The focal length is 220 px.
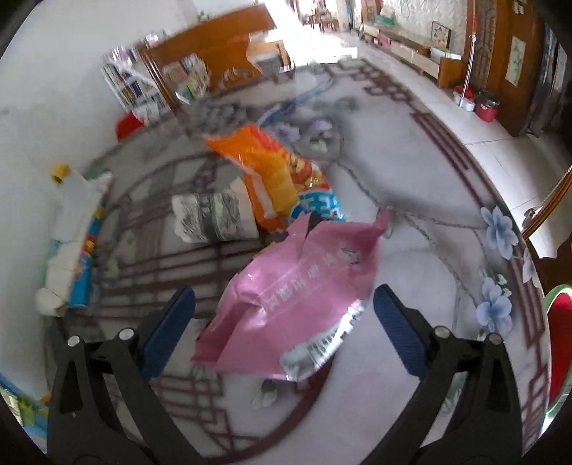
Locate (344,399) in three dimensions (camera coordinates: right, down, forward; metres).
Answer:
(0.047, 0.137, 0.126)

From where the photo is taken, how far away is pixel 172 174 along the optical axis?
30.9 centimetres

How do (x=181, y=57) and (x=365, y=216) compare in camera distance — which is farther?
(x=181, y=57)

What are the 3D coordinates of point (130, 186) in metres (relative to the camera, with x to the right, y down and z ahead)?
(-0.285, -0.069, 0.331)

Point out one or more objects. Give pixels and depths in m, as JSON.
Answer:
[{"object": "pink bag", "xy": [300, 304], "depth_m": 0.103}, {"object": "paper cup", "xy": [214, 216], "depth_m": 0.191}, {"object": "orange snack bag", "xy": [275, 175], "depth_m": 0.174}]

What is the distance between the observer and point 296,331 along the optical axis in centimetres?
9.8

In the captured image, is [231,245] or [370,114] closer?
[231,245]

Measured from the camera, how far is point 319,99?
32.3 cm

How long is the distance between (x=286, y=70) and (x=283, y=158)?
0.389 metres

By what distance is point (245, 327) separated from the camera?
0.327 ft

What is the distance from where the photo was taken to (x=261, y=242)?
0.212 m

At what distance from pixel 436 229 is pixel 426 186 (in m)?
0.053

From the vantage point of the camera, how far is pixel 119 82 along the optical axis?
58.6cm

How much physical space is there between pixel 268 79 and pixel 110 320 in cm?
53.0

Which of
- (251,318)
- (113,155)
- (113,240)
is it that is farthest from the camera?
(113,155)

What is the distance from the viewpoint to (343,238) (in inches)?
4.63

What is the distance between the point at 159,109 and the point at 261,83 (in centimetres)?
60.6

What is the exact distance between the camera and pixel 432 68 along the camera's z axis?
55.97 inches
